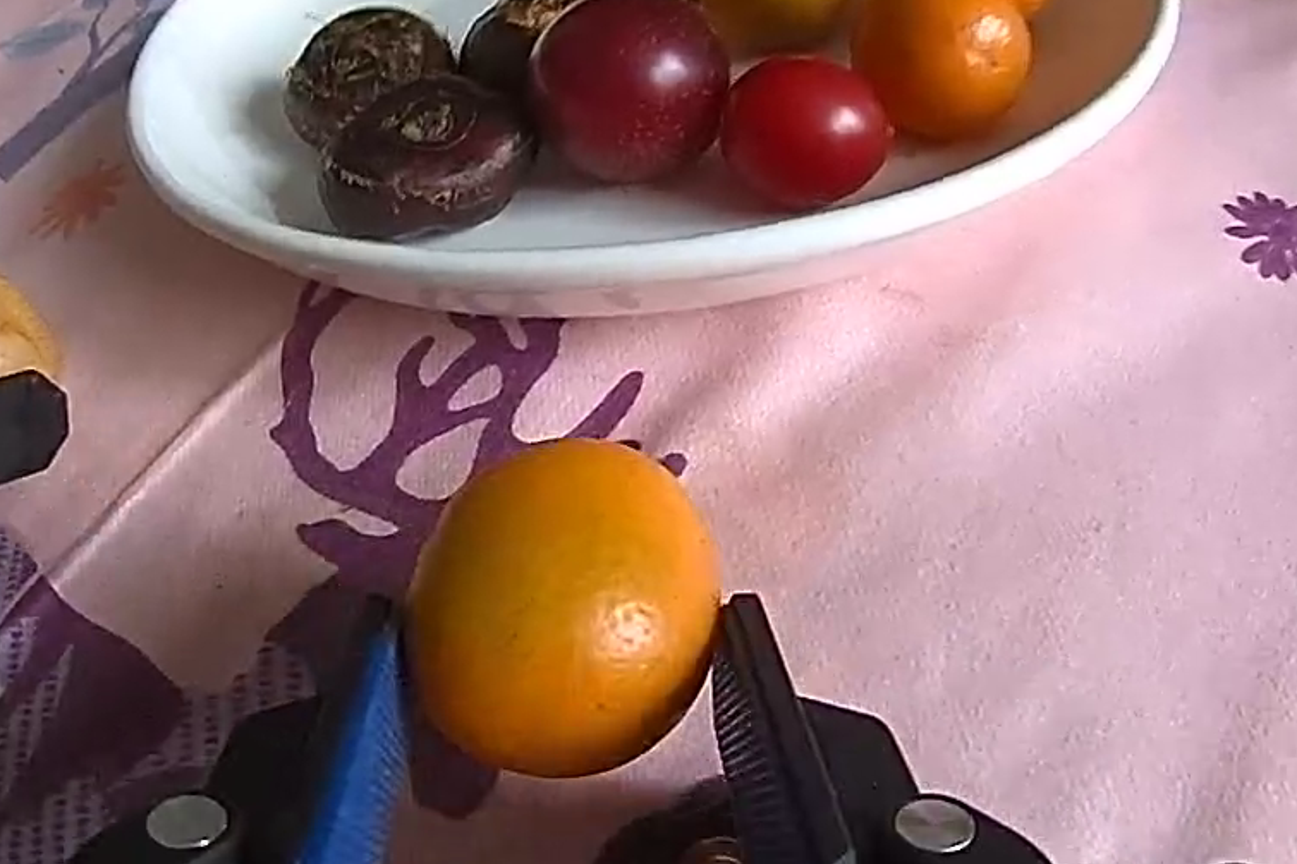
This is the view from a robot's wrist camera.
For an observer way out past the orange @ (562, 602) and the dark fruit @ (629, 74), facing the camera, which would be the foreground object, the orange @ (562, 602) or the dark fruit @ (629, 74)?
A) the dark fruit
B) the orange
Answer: A)
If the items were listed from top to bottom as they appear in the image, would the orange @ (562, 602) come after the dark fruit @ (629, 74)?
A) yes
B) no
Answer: A)
